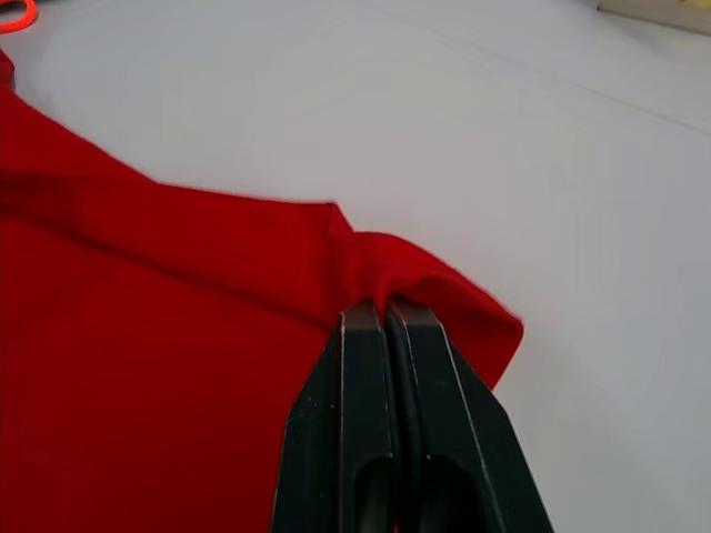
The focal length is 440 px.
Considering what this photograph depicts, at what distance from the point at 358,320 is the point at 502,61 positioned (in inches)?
9.22

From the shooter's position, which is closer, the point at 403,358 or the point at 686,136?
the point at 403,358

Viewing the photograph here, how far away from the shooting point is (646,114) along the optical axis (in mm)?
220

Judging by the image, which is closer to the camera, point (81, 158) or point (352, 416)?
point (352, 416)

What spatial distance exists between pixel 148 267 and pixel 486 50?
225 mm

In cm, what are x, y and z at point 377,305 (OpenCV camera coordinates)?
(0.4, 0.8, 8.7)

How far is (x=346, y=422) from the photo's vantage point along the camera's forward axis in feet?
0.190

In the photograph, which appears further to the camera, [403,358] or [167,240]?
[167,240]

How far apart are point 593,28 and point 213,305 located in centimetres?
27.8

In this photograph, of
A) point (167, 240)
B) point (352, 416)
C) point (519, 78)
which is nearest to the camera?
point (352, 416)

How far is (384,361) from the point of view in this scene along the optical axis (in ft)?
0.222

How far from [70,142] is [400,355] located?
229 millimetres

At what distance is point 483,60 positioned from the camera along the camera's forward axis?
256 mm

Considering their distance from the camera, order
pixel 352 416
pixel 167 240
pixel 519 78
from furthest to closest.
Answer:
pixel 519 78 → pixel 167 240 → pixel 352 416

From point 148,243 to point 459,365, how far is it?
0.523ft

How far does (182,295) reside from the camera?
17.3 cm

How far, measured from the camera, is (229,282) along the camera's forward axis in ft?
0.562

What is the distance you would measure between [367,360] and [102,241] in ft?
0.545

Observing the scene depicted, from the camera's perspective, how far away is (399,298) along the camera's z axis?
0.089 metres

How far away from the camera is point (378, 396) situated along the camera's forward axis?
0.200ft

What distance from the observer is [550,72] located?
0.244 meters

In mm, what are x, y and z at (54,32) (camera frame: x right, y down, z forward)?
(-220, -169, 314)

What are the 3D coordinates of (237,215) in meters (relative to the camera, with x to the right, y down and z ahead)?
(-0.052, -0.021, 0.191)
